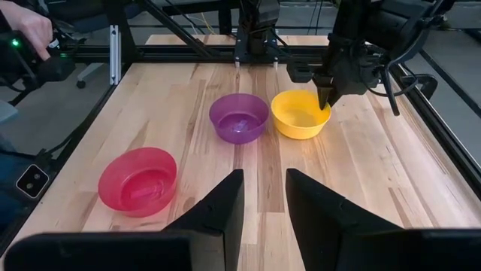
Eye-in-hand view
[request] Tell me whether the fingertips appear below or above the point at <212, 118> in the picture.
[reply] below
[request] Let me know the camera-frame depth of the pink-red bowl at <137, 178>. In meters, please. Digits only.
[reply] 0.427
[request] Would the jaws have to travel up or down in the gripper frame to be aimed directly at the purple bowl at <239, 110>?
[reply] down
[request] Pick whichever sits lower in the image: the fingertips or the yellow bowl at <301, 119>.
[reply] the fingertips
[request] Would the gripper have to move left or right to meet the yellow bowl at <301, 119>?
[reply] right
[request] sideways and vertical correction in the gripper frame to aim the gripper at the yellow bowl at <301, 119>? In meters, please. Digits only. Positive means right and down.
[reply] [0.108, 0.092]
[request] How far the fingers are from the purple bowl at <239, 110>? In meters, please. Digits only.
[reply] 0.439
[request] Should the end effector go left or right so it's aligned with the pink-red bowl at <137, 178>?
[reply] left
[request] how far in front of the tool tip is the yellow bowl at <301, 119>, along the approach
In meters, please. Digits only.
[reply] 0.409
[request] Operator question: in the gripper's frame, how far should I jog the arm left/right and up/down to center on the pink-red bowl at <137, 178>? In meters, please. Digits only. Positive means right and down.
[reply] [-0.201, 0.161]
